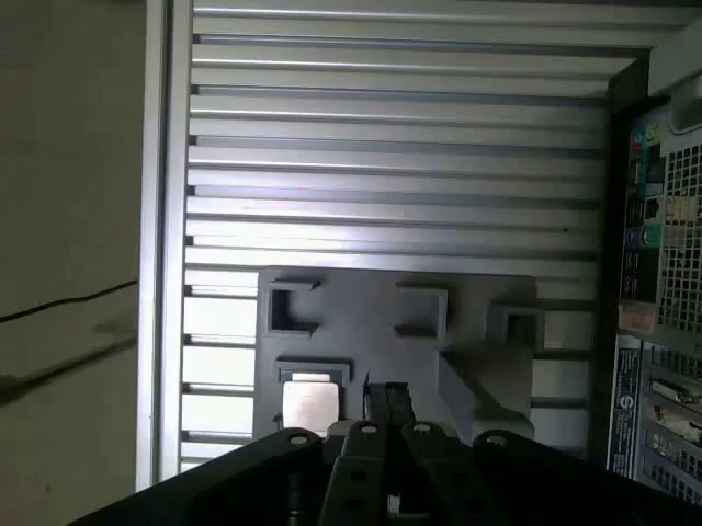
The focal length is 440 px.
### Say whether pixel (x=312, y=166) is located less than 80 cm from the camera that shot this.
Yep.

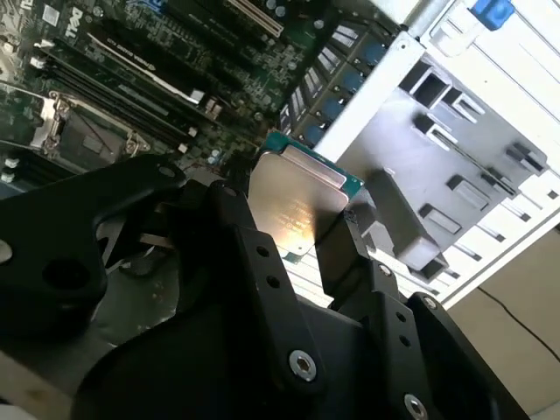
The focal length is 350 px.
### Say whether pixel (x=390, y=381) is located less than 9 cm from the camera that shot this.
Yep.

